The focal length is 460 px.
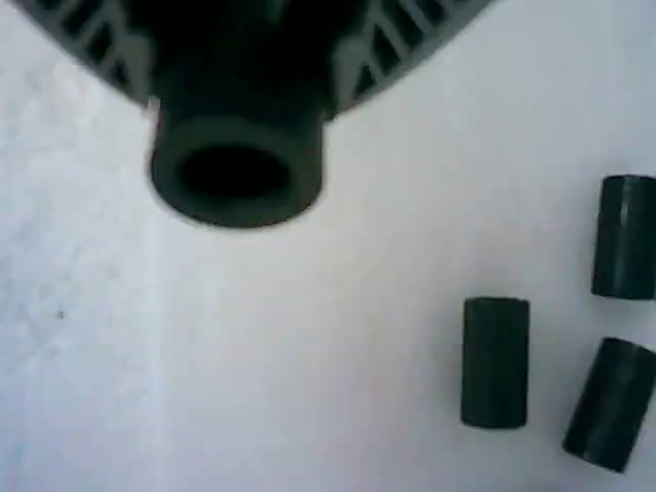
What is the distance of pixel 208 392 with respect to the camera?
295 mm

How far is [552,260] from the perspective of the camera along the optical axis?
26.4 centimetres

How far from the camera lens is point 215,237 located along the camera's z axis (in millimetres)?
295

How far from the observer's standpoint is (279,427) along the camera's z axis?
0.288 m

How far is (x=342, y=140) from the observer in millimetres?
281

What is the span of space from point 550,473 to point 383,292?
0.454 feet

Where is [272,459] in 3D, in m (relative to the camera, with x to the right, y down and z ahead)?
(-0.042, 0.133, 0.288)

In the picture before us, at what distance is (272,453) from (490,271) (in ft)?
0.571

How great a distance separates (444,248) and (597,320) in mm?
93

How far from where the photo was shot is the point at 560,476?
0.263 meters

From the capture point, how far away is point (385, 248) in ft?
0.912

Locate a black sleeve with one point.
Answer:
[237, 169]

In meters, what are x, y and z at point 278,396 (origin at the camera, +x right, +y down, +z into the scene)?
(-0.038, 0.093, 0.288)

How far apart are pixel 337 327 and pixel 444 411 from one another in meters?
0.079

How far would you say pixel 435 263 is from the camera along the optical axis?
0.898 ft
